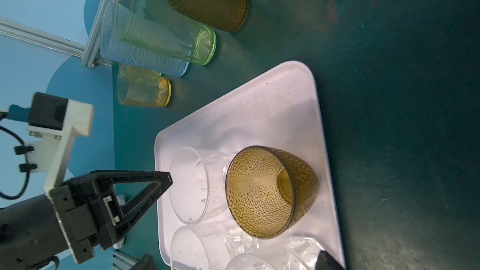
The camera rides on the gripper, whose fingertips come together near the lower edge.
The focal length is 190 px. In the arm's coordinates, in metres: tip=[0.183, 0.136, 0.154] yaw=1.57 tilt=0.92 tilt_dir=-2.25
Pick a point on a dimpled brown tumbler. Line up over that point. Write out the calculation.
Dimpled brown tumbler: pixel (220, 11)
Spot straight below the gripper: (329, 211)
Gap right in the picture ≈ -0.113 m
Gap up in the picture ≈ 0.233 m
Picture right, in the arm's axes = (cos(yaw), sin(yaw)) = (cos(1.57), sin(1.57)) = (0.001, 1.000)
Picture up, in the arm's axes = (-sin(yaw), cos(yaw)) = (-1.000, 0.001)
Move = gap right × picture right + gap up × picture up = -0.113 × (0.001, 1.000) + 0.233 × (-1.000, 0.001) = (-0.233, -0.113) m
Target = tip + move = (0.183, 0.136) + (-0.233, -0.113) = (-0.050, 0.023) m
Distance to move = √((-0.233)² + (-0.113)²) = 0.259 m
Already lined up (within 0.02 m)? 0.259 ≥ 0.02, so no
